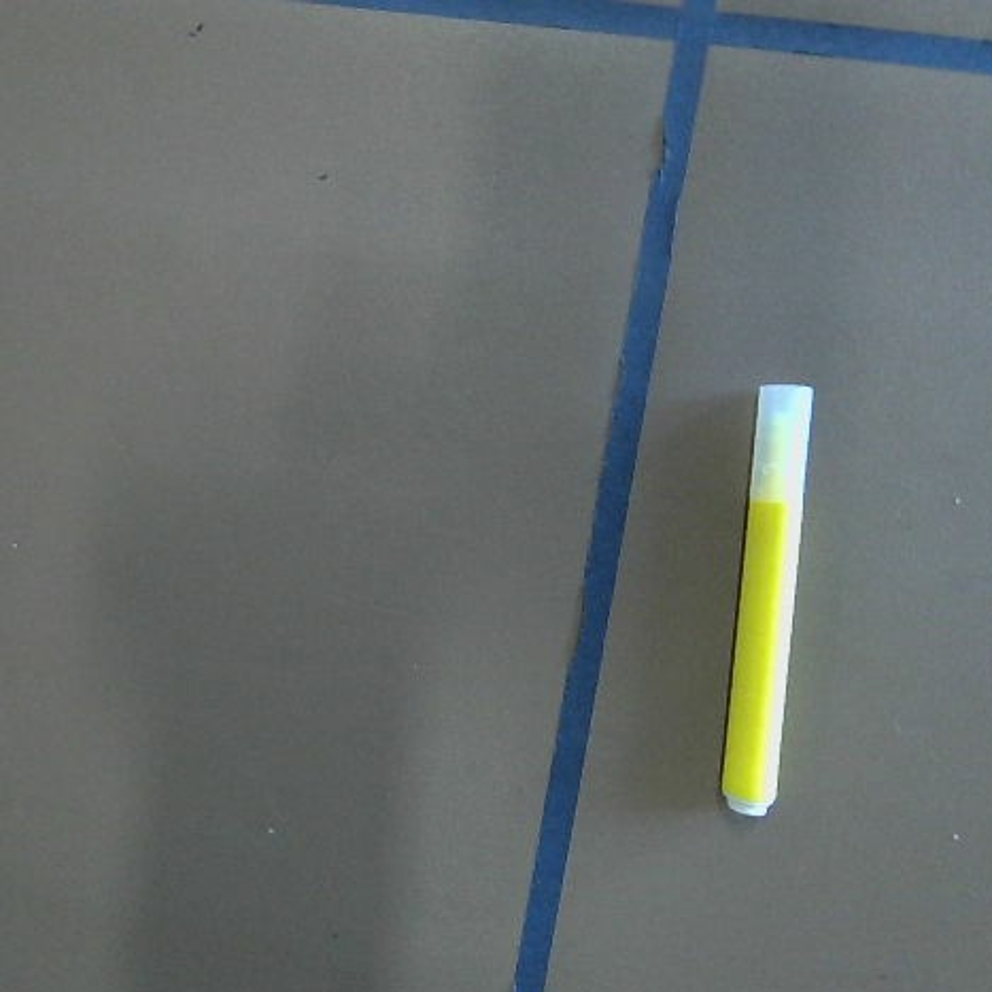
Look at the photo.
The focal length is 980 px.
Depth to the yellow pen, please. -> 29.8 centimetres
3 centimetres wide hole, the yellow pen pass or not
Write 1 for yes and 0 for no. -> 1
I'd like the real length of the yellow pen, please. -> 13.3 centimetres
